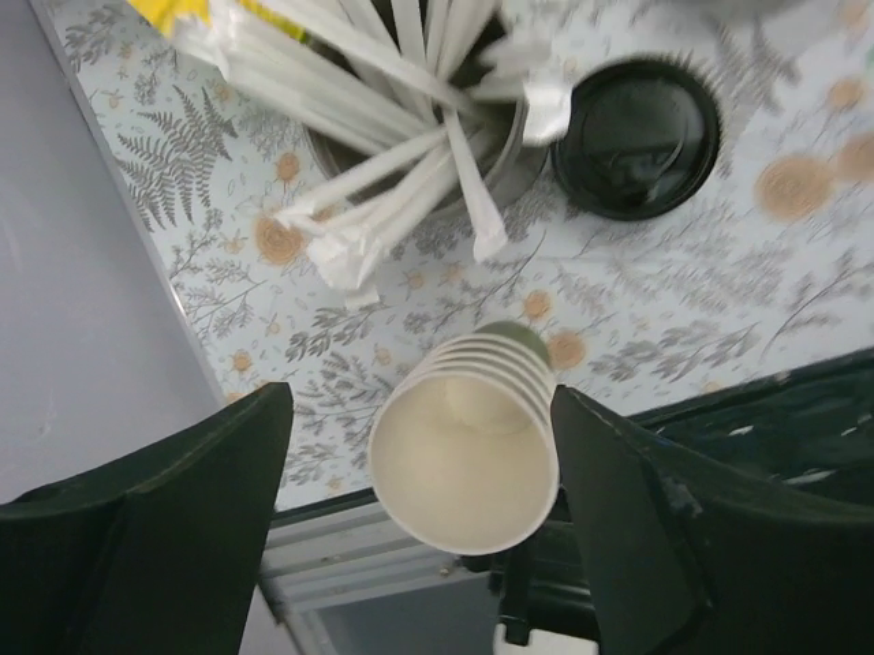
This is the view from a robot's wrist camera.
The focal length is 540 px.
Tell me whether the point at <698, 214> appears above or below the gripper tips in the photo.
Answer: Above
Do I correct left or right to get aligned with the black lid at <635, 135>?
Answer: Right
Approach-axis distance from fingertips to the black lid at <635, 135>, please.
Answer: 209 millimeters
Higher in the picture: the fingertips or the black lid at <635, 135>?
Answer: The black lid at <635, 135>
